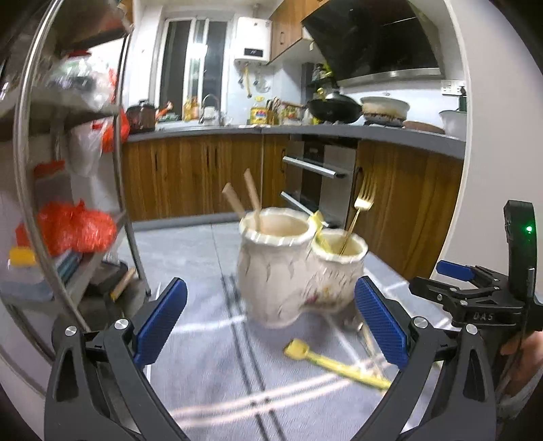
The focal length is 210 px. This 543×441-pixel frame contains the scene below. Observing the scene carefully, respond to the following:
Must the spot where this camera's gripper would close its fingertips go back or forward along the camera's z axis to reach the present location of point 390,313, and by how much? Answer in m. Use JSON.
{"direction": "back", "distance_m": 0.057}

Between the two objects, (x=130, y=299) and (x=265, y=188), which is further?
(x=265, y=188)

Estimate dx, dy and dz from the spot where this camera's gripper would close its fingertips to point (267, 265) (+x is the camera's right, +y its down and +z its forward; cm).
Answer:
(-0.1, 0.7, 7.4)

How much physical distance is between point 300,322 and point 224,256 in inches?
43.22

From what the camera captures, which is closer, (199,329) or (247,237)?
(247,237)

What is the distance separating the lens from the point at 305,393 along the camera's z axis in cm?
16.0

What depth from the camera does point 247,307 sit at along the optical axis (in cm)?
25.0

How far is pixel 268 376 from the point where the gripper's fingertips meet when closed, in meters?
0.140

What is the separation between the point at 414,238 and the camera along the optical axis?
0.467 m

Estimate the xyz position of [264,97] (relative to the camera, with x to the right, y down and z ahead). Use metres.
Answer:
(-0.042, -1.284, 1.870)

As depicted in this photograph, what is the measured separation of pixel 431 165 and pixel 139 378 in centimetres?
58.8

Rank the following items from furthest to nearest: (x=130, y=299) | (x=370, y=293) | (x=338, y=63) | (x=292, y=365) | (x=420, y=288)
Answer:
(x=338, y=63) > (x=130, y=299) > (x=292, y=365) > (x=420, y=288) > (x=370, y=293)

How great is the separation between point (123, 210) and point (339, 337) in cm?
85.7

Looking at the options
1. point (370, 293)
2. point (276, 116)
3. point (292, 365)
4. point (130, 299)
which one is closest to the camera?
point (370, 293)

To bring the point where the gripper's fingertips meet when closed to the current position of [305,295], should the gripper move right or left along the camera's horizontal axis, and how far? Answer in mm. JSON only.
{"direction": "right", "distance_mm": 42}

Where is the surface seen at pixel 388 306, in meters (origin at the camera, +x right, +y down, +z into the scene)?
(0.055, 0.038, 0.079)

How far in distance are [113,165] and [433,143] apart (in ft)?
6.048

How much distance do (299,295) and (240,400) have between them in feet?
0.439

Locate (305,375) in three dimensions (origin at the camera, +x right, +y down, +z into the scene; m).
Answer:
(0.040, 0.167, 0.182)

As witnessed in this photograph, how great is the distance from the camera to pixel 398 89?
2.877 ft

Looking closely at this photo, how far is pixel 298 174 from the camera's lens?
1.077 meters

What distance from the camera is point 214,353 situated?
202 mm

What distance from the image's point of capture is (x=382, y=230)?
581 millimetres

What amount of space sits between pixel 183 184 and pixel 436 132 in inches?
61.90

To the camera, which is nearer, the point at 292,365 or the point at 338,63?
the point at 292,365

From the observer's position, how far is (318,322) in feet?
0.840

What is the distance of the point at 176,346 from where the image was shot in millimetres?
202
